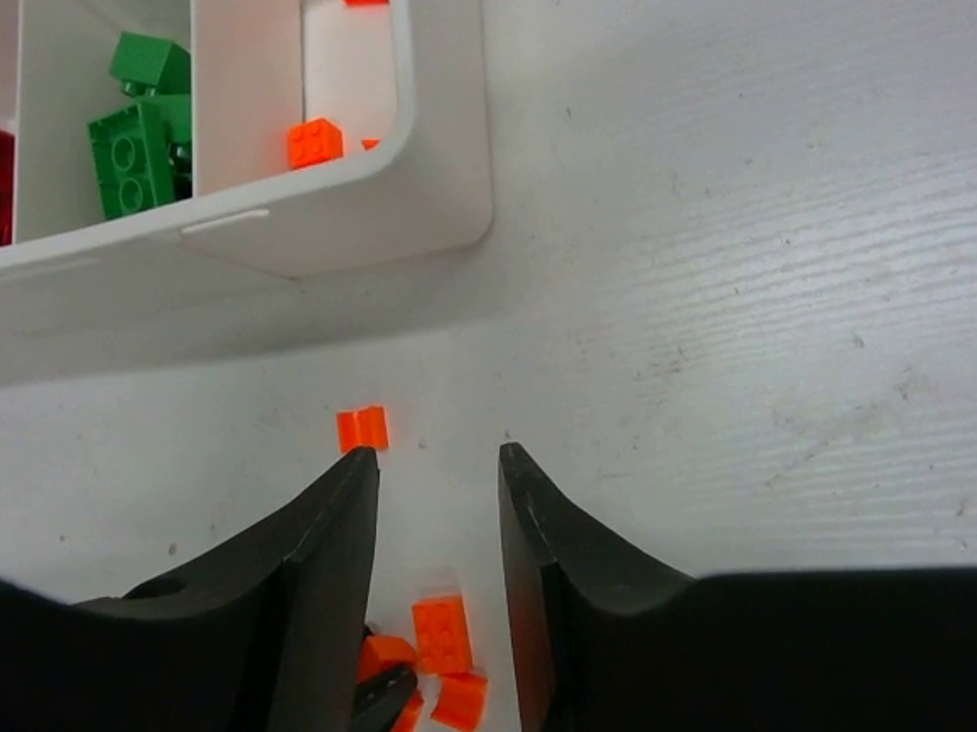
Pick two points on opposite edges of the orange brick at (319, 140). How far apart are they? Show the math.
Actual span ~ 2.1 cm
Edge pixels: (287, 148), (342, 136)
Span in pixels = sqrt((342 - 287)**2 + (148 - 136)**2) = 56 px
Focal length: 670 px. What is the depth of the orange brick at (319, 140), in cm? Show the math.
Distance from the camera = focal length * actual span / span in pixels = 670 * 2.1 / 56 = 25.1 cm
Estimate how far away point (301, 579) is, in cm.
8.0
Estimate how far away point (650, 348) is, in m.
0.218
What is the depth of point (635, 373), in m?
0.219
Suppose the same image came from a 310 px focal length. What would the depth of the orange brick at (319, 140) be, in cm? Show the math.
Distance from the camera = focal length * actual span / span in pixels = 310 * 2.1 / 56 = 11.6 cm
